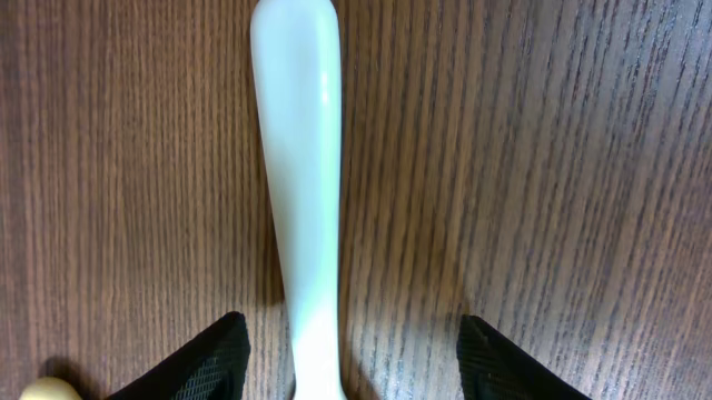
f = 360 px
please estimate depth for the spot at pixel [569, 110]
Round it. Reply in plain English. From the lens, the spot at pixel [569, 110] is about 9 cm away.
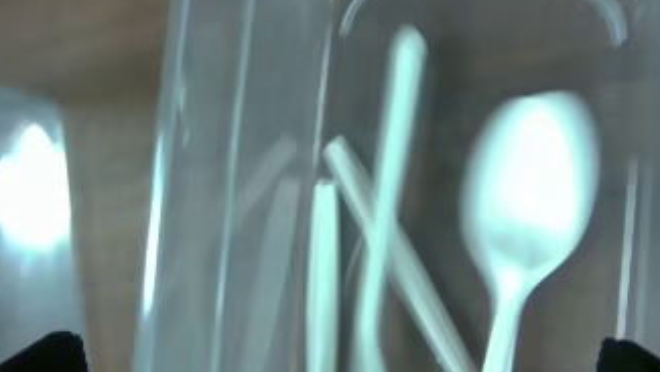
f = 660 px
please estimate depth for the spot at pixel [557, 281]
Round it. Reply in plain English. From the lens, the spot at pixel [557, 281] is about 23 cm away.
